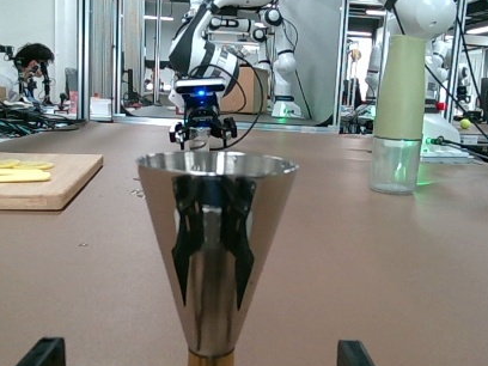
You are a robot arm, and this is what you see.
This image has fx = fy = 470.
teleop check: sideways distance from claw to the jigger, in m?
0.006 m right
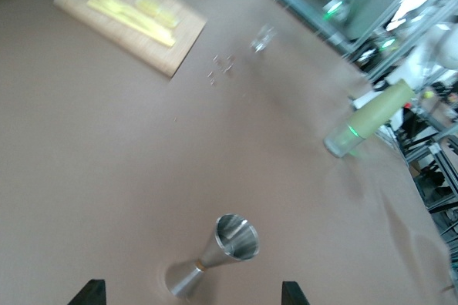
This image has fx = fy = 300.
teleop check: sideways distance from claw to the jigger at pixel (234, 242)?
A. 0.031 m left B. 0.031 m right
B
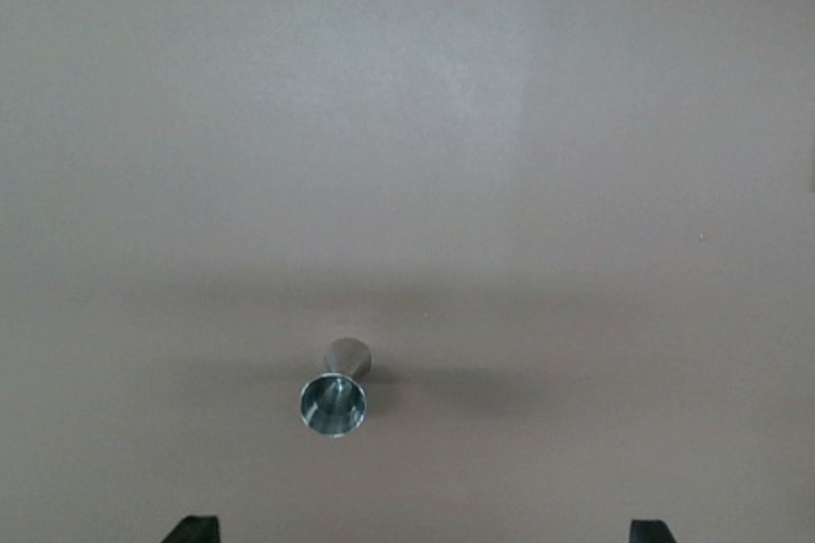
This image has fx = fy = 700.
teleop check: sideways distance from claw to the small metal jigger?
A. 0.094 m left B. 0.094 m right
A
